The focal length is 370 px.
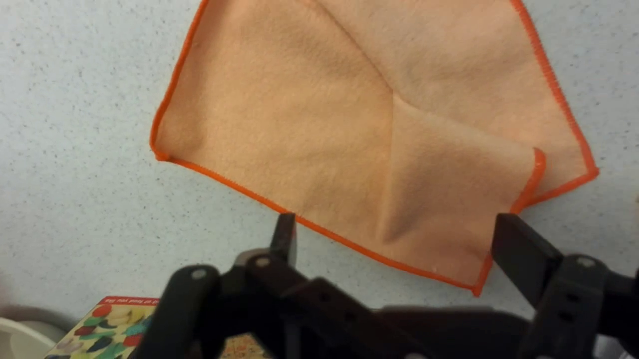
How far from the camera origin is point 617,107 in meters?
0.234

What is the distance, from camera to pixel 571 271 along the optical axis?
109 mm

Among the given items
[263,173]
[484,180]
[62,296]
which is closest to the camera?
[484,180]

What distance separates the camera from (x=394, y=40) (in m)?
0.223

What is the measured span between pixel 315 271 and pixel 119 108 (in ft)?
0.659

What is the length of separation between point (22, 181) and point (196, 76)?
0.627 ft

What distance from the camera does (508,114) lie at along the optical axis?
0.243m

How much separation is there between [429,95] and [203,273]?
0.183 m

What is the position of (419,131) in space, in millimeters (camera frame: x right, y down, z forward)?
(65, -32, 240)

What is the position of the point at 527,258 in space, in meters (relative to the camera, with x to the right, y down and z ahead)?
(0.075, 0.028, 0.133)

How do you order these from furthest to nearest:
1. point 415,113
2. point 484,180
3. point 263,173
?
point 263,173 → point 484,180 → point 415,113

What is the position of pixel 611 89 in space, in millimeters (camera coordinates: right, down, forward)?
(183, -58, 231)

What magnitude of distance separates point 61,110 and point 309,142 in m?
0.196

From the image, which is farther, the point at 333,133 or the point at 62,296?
the point at 62,296

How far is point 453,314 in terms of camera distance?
95 mm

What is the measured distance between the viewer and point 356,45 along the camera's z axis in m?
0.232

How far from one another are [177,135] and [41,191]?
5.85 inches

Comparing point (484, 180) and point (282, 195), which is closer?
point (484, 180)

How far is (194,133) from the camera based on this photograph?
0.272m

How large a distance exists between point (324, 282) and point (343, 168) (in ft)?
0.572

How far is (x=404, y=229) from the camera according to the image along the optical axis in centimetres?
27.4

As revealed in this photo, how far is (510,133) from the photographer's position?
0.807 ft
